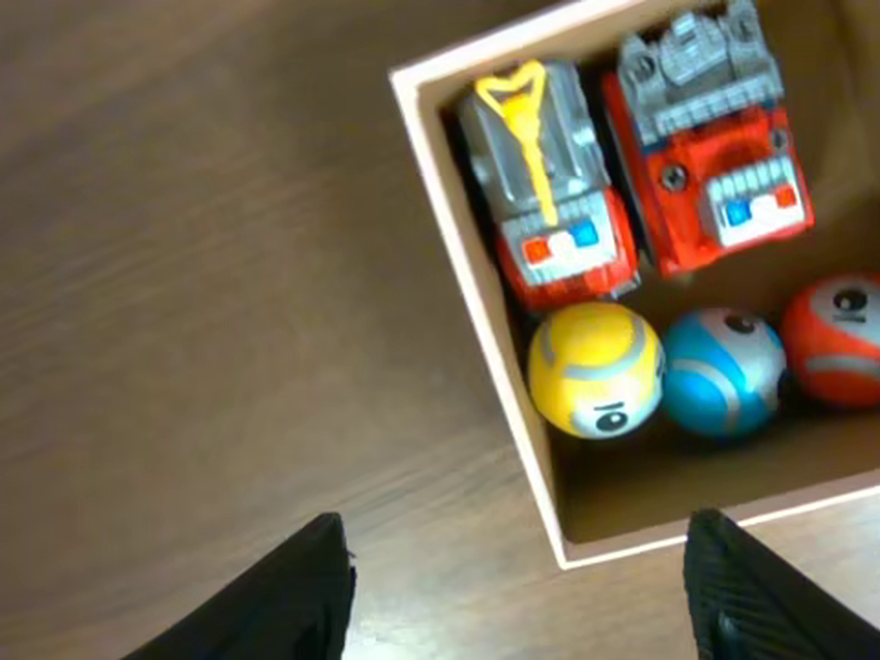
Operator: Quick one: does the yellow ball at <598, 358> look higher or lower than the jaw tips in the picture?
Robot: Higher
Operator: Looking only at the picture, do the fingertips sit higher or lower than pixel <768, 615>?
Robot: Higher
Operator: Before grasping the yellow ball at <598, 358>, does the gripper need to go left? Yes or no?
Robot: No
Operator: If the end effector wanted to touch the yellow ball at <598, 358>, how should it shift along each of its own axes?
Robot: Right: 30 mm, down: 39 mm, forward: 133 mm
